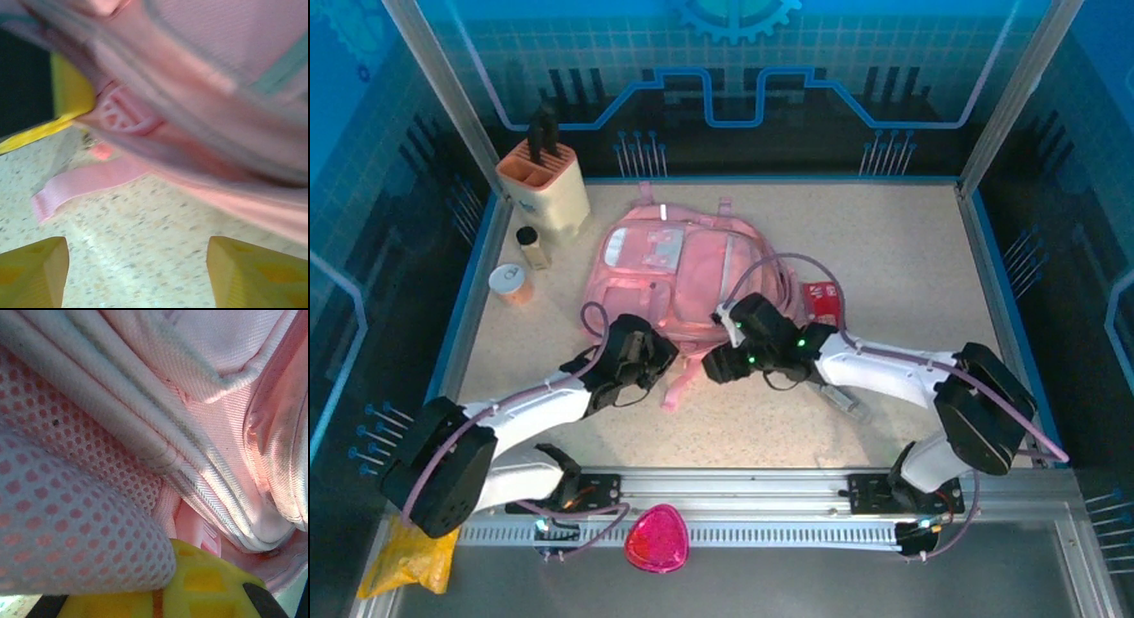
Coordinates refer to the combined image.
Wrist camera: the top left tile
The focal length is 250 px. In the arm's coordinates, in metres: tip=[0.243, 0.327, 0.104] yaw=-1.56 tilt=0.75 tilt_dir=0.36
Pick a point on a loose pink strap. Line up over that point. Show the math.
Loose pink strap: at (88, 183)
Spot straight below the gripper: (177, 234)
Offset right in the picture ≈ -0.071 m
Offset up in the picture ≈ 0.040 m
Picture right, in the arm's axes = (cos(yaw), sin(yaw)) = (cos(-1.56), sin(-1.56)) = (0.011, -1.000)
Picture up, in the arm's axes = (-sin(yaw), cos(yaw)) = (1.000, 0.011)
Move = offset right * picture right + offset up * picture up = -0.071 * (0.011, -1.000) + 0.040 * (1.000, 0.011) = (0.039, 0.071) m
Goal = tip + move = (0.243, 0.327) + (0.039, 0.071) = (0.282, 0.398) m
Length of the move = sqrt(0.039^2 + 0.071^2) = 0.081 m
Already lined up (within 0.02 m)? 0.081 >= 0.02, so no
